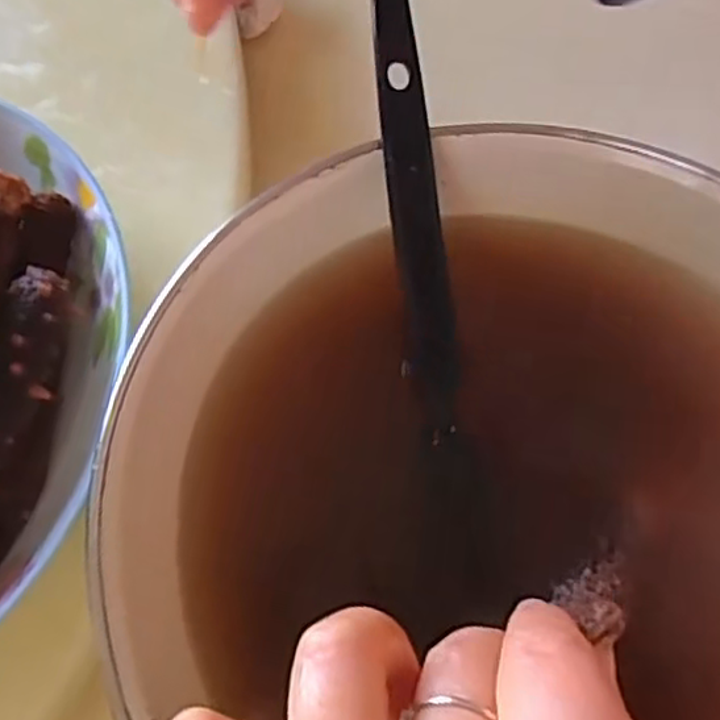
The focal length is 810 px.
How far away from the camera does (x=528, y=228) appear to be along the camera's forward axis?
0.253 metres

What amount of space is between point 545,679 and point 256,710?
9.1 cm

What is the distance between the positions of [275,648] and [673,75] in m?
0.301

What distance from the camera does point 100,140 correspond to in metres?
0.285

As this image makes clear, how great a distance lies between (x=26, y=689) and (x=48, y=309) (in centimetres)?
10.3

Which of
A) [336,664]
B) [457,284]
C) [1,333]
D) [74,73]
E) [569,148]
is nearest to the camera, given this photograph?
[336,664]

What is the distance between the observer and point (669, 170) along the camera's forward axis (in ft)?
0.746

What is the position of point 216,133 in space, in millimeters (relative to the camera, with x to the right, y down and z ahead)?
(-53, -84, 285)

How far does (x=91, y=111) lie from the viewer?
28.9 centimetres

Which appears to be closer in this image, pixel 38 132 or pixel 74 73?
pixel 38 132

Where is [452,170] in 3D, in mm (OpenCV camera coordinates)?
(28, -58, 240)

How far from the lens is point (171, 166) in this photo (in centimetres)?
28.1

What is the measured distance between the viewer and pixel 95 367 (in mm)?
232

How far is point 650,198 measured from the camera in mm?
235

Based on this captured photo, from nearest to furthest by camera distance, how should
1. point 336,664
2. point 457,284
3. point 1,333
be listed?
point 336,664 < point 1,333 < point 457,284

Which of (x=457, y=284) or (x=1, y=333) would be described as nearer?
(x=1, y=333)

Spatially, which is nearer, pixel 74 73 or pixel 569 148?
pixel 569 148

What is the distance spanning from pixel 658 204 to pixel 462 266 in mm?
60

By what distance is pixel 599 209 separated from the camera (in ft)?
0.797

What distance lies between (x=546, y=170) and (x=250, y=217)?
0.088 meters

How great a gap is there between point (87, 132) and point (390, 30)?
0.421 ft

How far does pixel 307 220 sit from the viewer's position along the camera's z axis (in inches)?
9.18

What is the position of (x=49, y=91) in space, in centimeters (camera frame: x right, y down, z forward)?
(-12.0, -10.4, 29.2)
